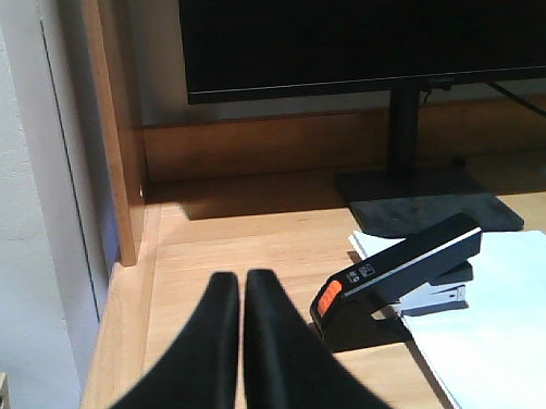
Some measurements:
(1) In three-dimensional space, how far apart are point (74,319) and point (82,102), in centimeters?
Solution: 25.3
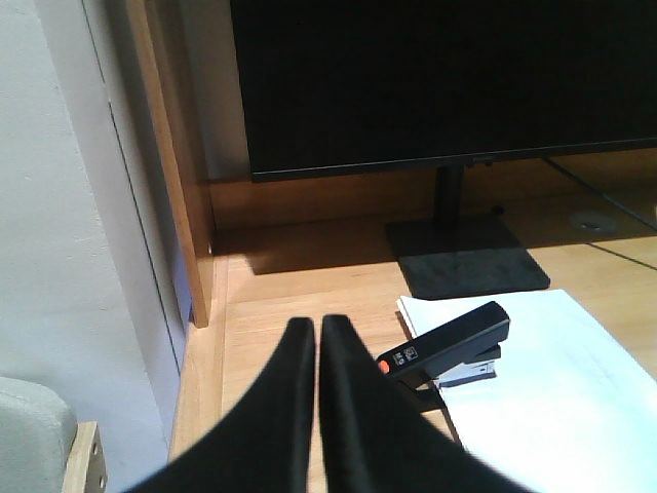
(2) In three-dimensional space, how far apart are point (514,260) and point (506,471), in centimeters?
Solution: 30.6
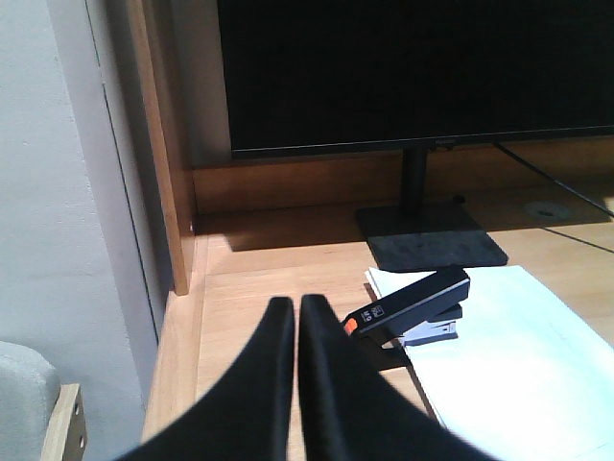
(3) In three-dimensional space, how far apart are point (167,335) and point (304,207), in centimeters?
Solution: 33.3
